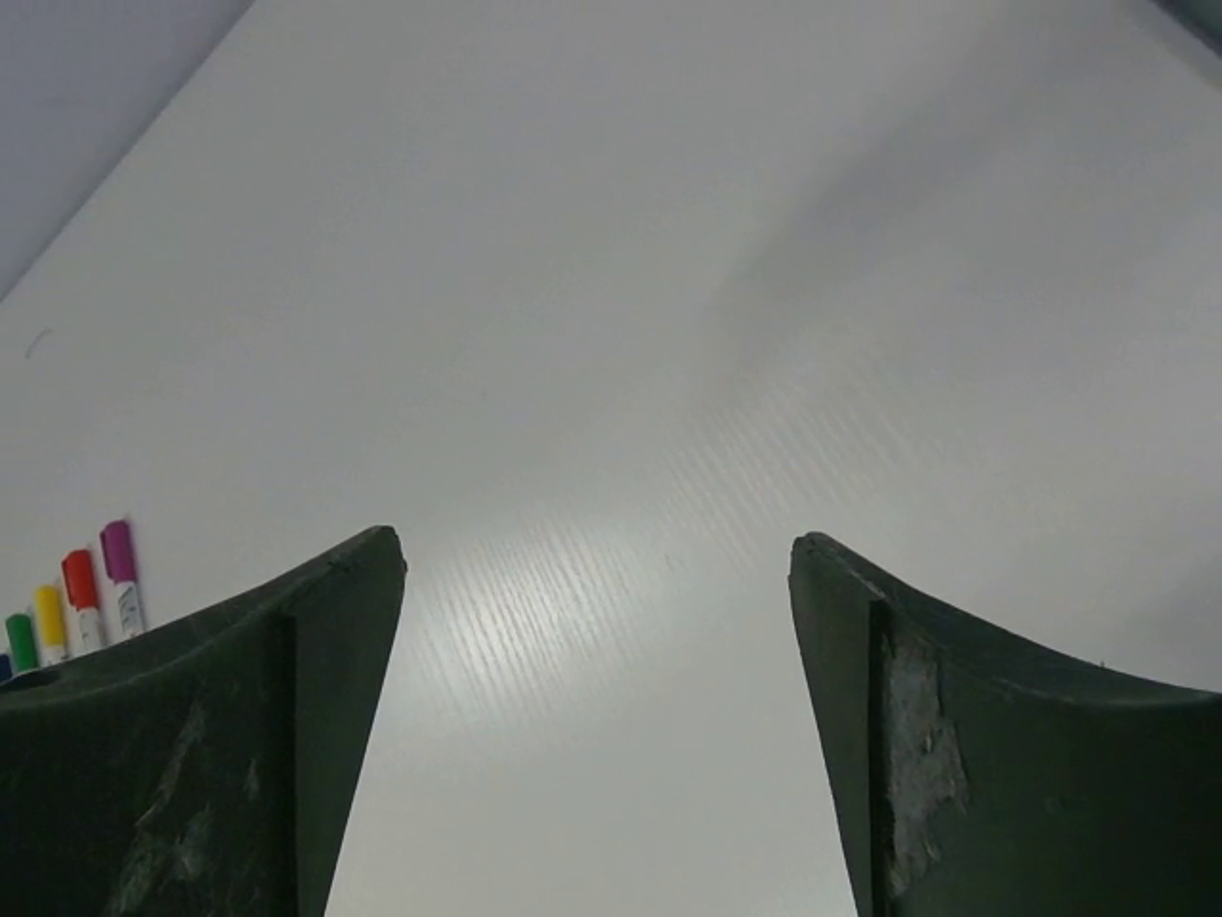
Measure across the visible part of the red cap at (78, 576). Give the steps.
Actual span ≈ 3.7 cm
Opposite edges: (74, 551), (84, 606)
Apparent span = √((84 − 74)² + (606 − 551)²) = 56 px
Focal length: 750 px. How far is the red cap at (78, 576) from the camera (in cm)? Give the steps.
Distance from the camera = focal length × actual span ÷ apparent span = 750 × 3.7 ÷ 56 = 49.6 cm
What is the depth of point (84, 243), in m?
0.536
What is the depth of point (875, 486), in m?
0.272
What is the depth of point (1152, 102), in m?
0.249
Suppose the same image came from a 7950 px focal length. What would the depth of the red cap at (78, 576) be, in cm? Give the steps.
Distance from the camera = focal length × actual span ÷ apparent span = 7950 × 3.7 ÷ 56 = 525.3 cm
